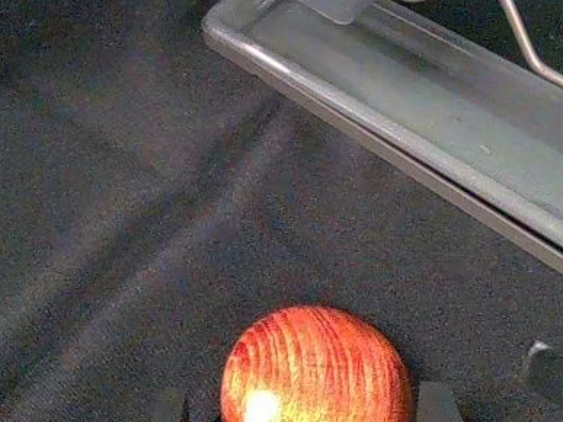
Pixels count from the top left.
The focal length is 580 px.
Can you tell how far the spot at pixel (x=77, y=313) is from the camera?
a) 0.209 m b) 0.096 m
a
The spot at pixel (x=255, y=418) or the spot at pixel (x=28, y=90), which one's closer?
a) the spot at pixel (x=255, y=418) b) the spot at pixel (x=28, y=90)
a
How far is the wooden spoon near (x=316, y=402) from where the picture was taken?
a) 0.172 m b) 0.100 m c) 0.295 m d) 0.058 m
a
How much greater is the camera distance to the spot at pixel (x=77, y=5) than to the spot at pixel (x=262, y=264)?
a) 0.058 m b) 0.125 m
a
